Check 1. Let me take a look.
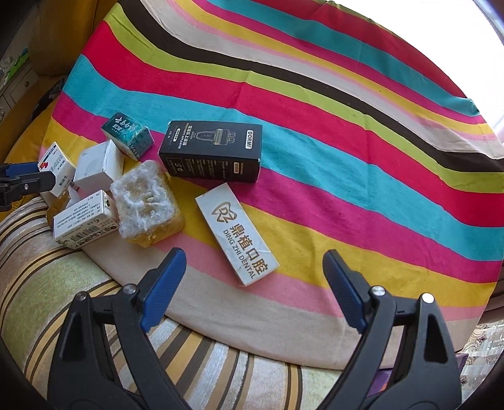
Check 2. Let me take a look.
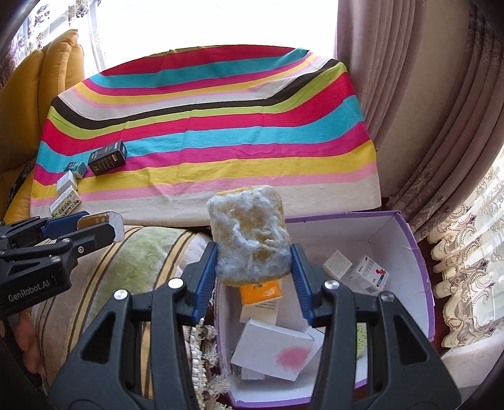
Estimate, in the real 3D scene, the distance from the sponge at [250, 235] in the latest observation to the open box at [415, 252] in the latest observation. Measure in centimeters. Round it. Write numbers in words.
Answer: Thirty centimetres.
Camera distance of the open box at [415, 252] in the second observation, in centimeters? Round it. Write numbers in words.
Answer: Twenty-three centimetres.
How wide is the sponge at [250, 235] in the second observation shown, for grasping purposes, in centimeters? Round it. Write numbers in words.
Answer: Four centimetres.
